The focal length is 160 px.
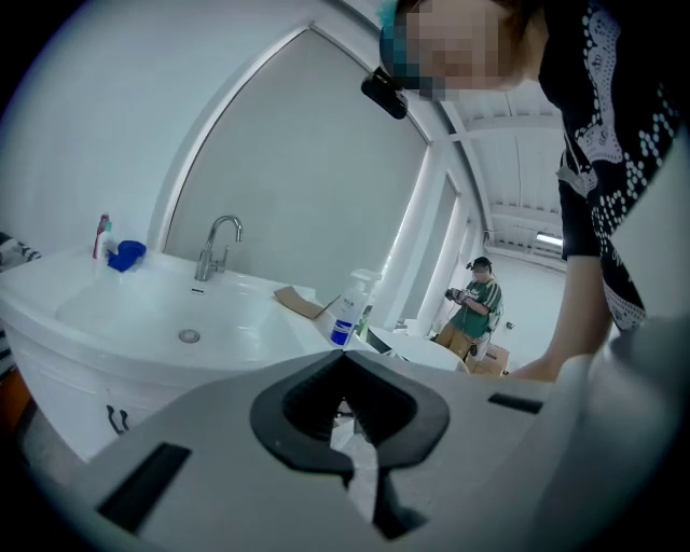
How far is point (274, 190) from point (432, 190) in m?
1.378

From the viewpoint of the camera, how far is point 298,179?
0.810m

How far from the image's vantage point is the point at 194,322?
1.353 feet

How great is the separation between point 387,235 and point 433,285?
124.5cm

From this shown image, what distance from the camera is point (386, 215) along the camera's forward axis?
1.279 meters

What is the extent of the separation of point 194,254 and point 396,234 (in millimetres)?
1462

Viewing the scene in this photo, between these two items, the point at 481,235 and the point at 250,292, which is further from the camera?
the point at 481,235

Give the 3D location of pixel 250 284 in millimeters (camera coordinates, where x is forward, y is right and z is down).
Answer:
(618, -381, 47)

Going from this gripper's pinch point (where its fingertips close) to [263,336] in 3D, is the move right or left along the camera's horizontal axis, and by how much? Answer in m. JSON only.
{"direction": "left", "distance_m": 0.282}

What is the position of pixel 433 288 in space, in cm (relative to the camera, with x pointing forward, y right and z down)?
(207.9, 126.8, 21.9)

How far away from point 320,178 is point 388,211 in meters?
0.657

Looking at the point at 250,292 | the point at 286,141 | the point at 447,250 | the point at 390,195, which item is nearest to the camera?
the point at 250,292

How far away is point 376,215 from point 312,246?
592 mm

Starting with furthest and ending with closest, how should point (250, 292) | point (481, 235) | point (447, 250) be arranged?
1. point (481, 235)
2. point (447, 250)
3. point (250, 292)

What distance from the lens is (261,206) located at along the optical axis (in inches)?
29.37

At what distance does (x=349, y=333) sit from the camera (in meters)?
0.457

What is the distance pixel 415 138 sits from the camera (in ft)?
4.127

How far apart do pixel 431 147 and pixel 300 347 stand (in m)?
2.134

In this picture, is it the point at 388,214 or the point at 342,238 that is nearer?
the point at 342,238

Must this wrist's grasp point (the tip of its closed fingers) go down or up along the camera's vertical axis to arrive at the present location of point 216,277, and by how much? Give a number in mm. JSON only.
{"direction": "up", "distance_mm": 35}

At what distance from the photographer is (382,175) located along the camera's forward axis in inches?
44.97

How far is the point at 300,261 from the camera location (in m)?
0.959

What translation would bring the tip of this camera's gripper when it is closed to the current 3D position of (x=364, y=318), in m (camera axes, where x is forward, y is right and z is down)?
(1.298, 0.190, 0.357)

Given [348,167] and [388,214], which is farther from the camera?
[388,214]

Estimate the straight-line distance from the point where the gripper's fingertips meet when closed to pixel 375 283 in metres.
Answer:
0.360

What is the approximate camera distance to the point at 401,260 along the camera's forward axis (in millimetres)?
1383

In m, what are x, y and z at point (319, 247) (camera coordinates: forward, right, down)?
(1.011, -0.146, -0.160)
